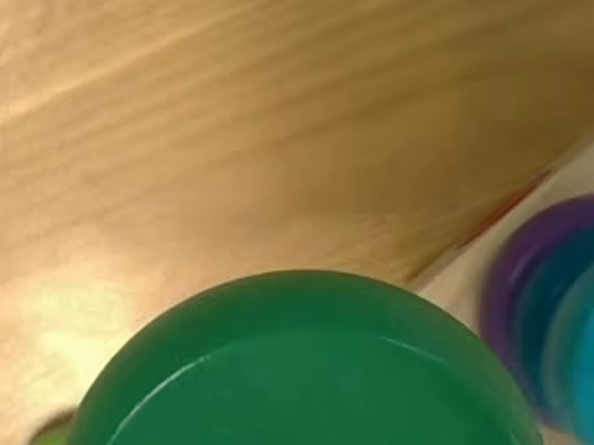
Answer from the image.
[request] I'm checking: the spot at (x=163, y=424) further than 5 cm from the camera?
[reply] yes
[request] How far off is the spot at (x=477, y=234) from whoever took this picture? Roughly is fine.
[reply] roughly 26 cm
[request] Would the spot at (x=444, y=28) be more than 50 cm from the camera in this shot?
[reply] no
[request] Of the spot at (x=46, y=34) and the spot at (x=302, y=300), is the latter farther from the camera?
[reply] no
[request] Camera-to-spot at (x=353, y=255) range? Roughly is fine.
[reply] roughly 26 cm
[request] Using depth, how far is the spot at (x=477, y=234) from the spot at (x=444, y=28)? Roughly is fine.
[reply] roughly 7 cm
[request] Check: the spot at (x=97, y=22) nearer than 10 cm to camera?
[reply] no
